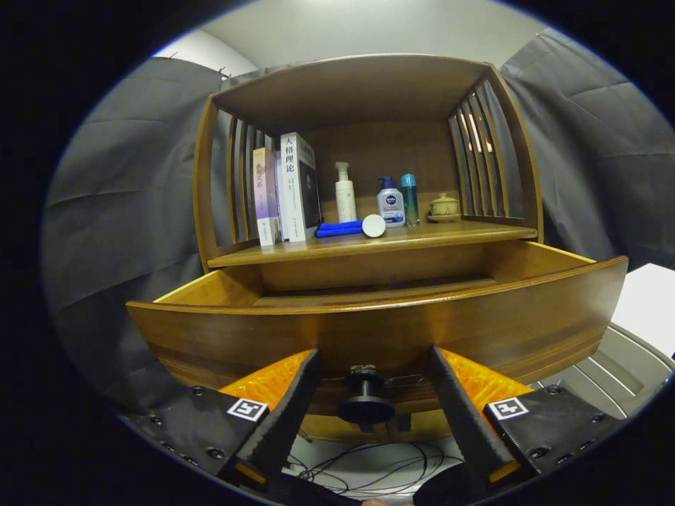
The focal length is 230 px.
> Guess how far the lidded ceramic cup at pixel (444, 206) is from the lens.
504 millimeters, roughly.
> The white pump bottle at pixel (345, 193) — depth?
About 535 millimeters from the camera.
> Can you estimate how far the wooden drawer at pixel (380, 327) is from the lidded ceramic cup at pixel (444, 206)?
Somewhere around 474 millimeters.
